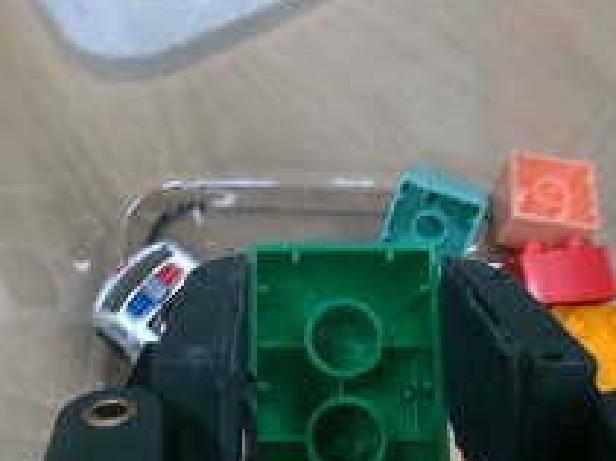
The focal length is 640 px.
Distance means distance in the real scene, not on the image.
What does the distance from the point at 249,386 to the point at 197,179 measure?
0.187 m

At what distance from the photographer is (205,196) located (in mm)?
261

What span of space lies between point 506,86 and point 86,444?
0.272 m

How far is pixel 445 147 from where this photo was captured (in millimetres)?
279

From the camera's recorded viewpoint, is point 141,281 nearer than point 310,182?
Yes

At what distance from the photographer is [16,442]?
0.217m

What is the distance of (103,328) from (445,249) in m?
0.125

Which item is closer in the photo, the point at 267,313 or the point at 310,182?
the point at 267,313

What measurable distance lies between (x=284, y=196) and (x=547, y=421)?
19.7 cm

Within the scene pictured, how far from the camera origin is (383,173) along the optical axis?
0.272 meters

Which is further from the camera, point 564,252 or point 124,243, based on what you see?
point 124,243

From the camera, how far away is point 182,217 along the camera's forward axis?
0.257 metres

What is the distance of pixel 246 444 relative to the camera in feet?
0.286

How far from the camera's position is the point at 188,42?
0.287 m

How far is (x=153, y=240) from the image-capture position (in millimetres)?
251

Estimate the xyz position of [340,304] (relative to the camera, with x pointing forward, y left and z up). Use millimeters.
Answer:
(94, -5, -11)

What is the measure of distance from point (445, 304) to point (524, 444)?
0.087 feet

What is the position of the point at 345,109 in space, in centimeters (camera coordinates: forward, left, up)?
(28.5, -1.6, 5.3)

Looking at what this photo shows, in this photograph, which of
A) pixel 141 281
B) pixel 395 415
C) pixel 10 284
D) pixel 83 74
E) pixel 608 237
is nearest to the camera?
pixel 395 415

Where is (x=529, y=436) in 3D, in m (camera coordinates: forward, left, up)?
(0.073, -0.026, -0.024)

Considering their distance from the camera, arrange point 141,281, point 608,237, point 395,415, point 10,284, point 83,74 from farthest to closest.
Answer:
point 83,74 → point 608,237 → point 10,284 → point 141,281 → point 395,415

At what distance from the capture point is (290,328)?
0.321 ft
